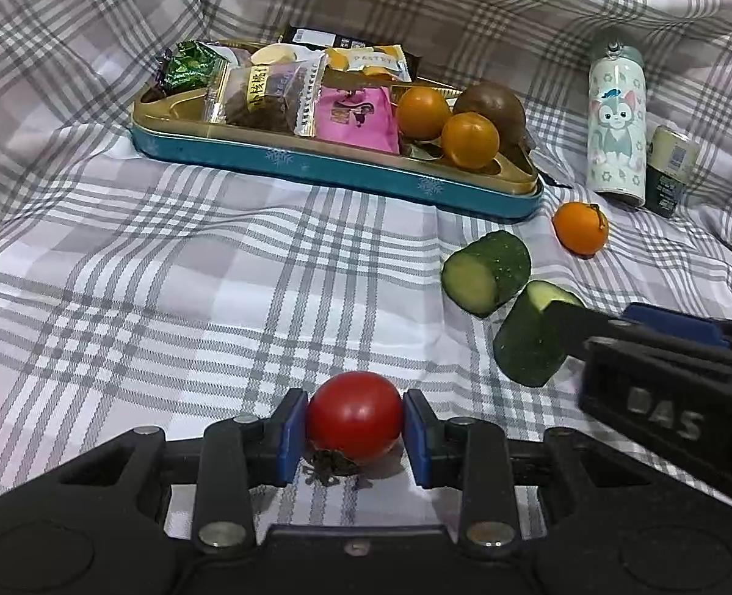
### what is distance between the red tomato @ 354,415 and the point at 493,246
a. 6.7 cm
b. 13.1 cm
c. 49.6 cm
d. 25.4 cm
b

### Tell me the distance between the camera and the red tomato @ 354,415.
a. 6.5 cm
b. 13.6 cm
b

### checking depth order, the point at 632,69 or the point at 355,156 nearer the camera?
a. the point at 632,69
b. the point at 355,156
b

